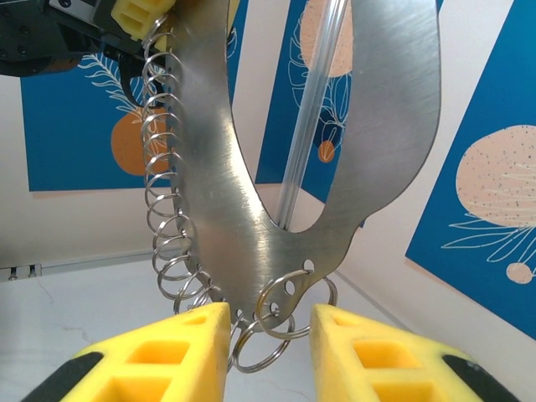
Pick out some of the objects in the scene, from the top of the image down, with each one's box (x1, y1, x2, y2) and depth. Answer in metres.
1. blue art poster: [406, 0, 536, 338]; 0.595 m
2. blue art poster: [21, 0, 248, 191]; 0.637 m
3. clear plastic tube: [276, 0, 349, 229]; 0.816 m
4. blue art poster: [255, 0, 353, 202]; 0.794 m
5. silver metal ring: [142, 13, 168, 47]; 0.145 m
6. silver metal ring: [142, 32, 176, 59]; 0.152 m

